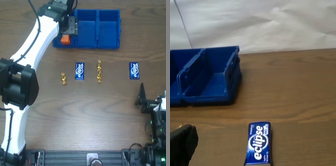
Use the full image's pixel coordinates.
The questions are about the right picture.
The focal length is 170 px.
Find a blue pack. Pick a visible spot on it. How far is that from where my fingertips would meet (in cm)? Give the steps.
Where the fingertips would meet: pixel (277, 126), depth ≈ 9.9 cm
Blue pack: pixel (258, 143), depth ≈ 25.7 cm
Ahead = object depth − fingertip depth = 25.7 − 9.9 = 15.8 cm
Right of the fingertips ≈ -2.8 cm
Down from the fingertips ≈ 7.5 cm
Straight-line distance = √(ahead² + right² + down²) = √(15.8² + (-2.8)² + 7.5²) = 17.7 cm
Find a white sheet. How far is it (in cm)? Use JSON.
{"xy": [298, 11], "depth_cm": 54.8}
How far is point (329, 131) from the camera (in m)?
0.300
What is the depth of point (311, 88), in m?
0.414
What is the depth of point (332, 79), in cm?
44.3
